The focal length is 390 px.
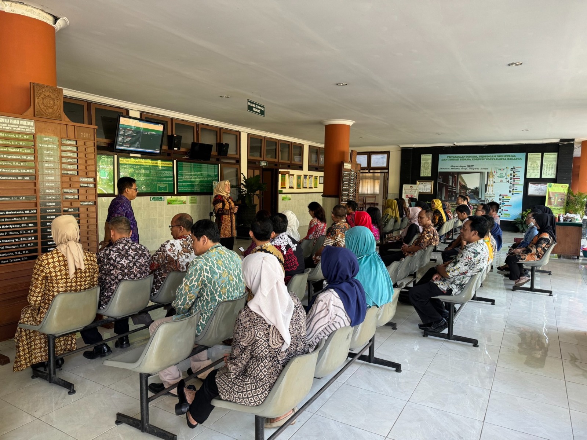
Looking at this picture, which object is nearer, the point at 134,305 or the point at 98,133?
the point at 134,305

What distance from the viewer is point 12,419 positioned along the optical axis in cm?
236

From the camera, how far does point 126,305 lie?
2.97 meters

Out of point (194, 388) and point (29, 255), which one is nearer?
point (194, 388)

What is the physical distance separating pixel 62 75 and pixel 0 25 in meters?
2.44

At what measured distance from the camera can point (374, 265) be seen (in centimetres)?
304

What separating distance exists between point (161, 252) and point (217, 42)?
2175 millimetres

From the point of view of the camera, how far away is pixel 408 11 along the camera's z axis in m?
3.21

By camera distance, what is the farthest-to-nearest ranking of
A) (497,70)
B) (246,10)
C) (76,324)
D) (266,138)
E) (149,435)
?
(266,138), (497,70), (246,10), (76,324), (149,435)

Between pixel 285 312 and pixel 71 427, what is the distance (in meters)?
1.51

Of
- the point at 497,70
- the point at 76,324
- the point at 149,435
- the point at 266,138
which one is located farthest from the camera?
the point at 266,138

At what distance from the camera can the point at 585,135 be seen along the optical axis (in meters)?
11.1

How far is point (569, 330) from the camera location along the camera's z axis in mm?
3979

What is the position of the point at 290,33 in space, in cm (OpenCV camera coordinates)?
(-3, -175, 370)

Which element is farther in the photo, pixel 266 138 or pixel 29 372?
pixel 266 138

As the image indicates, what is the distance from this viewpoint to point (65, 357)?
10.4 feet

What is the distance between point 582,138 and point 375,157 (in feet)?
20.9

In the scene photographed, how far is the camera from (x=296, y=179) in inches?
484

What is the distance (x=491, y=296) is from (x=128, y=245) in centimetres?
446

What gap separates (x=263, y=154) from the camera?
1093cm

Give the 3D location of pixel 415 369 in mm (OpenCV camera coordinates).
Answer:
(969, 1181, 3125)

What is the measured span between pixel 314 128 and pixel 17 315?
791 cm

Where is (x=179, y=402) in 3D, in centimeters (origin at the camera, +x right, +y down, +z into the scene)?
(-70, 111, 241)
